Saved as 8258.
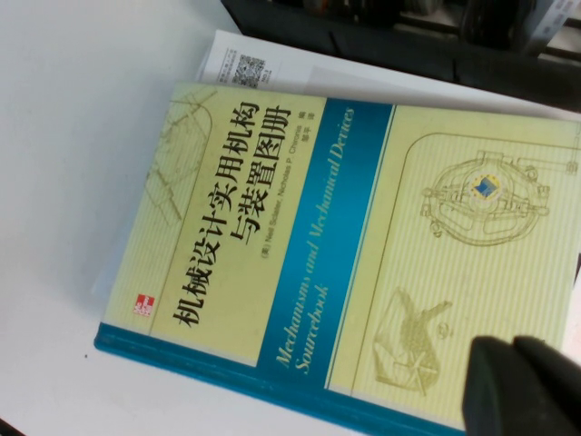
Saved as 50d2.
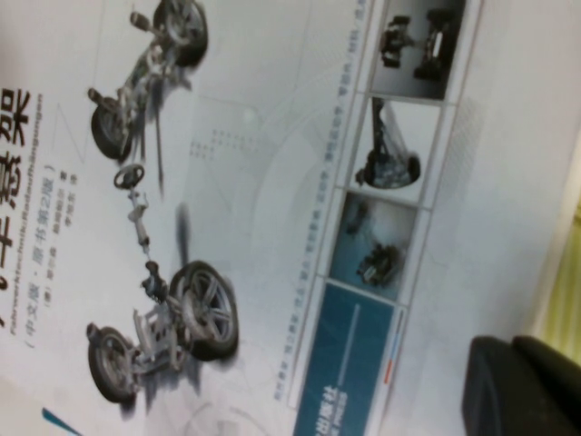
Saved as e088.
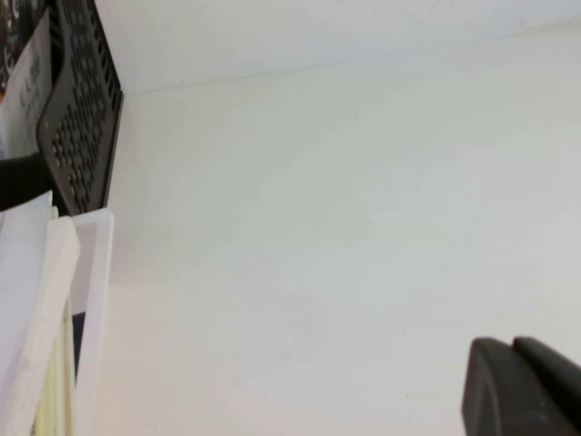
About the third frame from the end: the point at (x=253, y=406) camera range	37.8 cm
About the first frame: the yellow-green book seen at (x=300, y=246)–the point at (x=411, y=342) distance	8.6 cm
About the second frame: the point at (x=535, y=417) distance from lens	8.3 cm
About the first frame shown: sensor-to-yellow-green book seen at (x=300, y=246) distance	33.6 cm
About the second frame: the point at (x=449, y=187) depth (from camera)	14.2 cm
